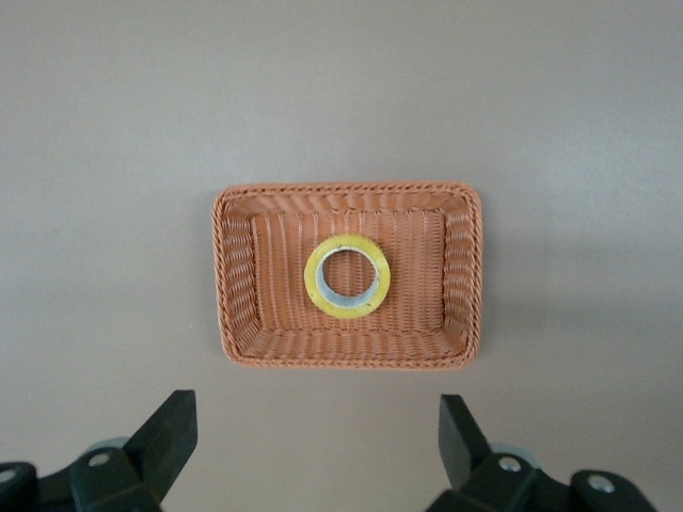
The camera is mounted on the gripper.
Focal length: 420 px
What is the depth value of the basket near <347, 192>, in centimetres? Roughly 53.0 centimetres.
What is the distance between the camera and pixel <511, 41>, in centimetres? Roughly 54.4 centimetres.
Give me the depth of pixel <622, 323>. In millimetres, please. Roughly 586 millimetres.
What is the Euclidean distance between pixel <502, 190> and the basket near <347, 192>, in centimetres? Roughly 21.8 centimetres.
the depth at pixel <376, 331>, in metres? Roughly 0.609 metres.
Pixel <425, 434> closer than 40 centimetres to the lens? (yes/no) No.
